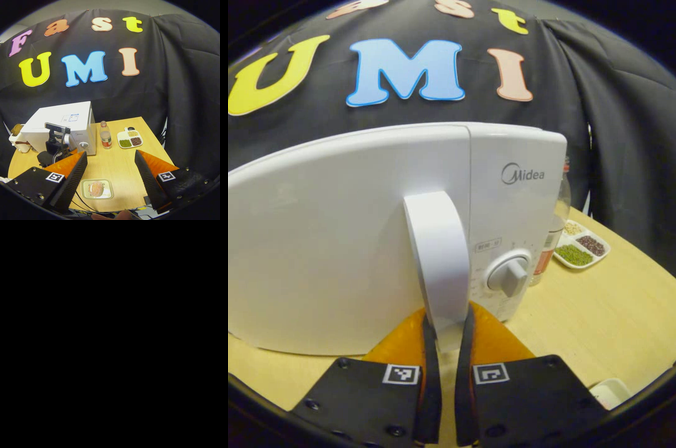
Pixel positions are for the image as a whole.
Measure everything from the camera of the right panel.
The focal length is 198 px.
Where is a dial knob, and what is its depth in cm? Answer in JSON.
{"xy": [509, 276], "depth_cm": 14.8}
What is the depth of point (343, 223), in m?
0.09
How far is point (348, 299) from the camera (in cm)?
11.8
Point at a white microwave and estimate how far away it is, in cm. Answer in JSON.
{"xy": [329, 249], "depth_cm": 9.5}
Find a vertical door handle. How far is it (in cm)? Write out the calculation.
Pixel: (435, 249)
Edges: (419, 275), (469, 264)
Apparent span = √((469 − 419)² + (275 − 264)²) = 51 px
Physical span ≈ 2.3 cm
Distance = focal length × physical span / apparent span = 198 × 2.3 / 51 = 8.9 cm
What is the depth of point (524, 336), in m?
0.22
